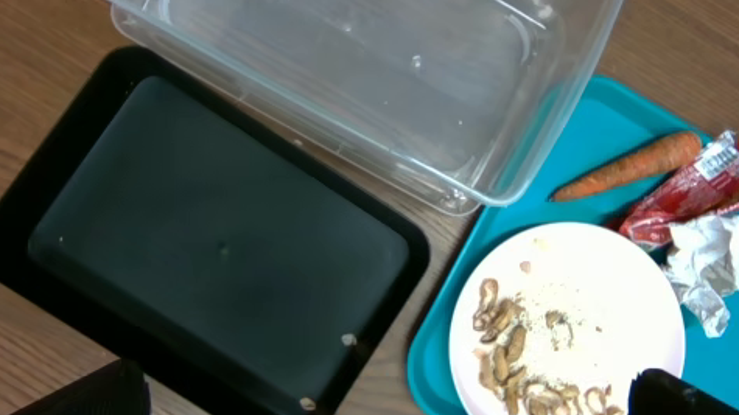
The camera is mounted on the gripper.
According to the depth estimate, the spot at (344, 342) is 0.388m from the camera.
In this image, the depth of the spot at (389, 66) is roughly 0.402m.
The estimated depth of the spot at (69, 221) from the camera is 0.383m.
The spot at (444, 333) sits 0.393m from the camera.
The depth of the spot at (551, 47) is 0.403m.
